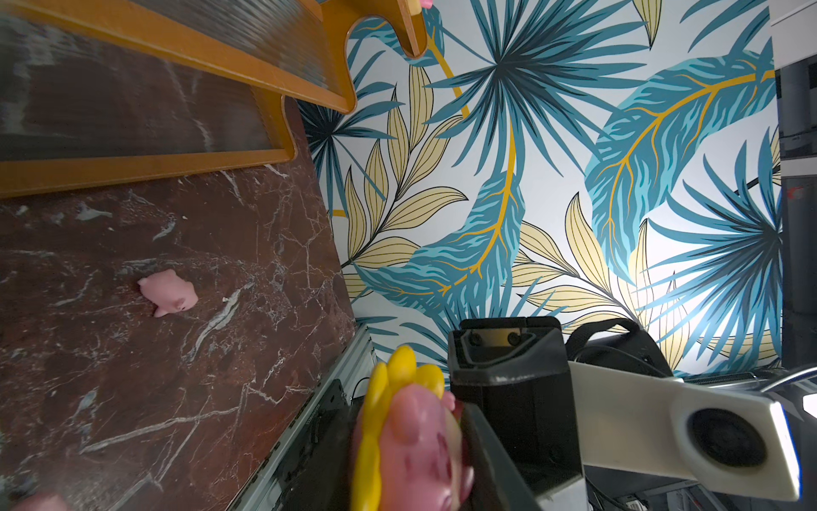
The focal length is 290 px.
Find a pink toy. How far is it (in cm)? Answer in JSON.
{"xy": [163, 288], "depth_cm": 26.8}
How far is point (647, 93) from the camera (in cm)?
58.2
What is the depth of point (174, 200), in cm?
32.1
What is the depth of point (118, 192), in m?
0.270
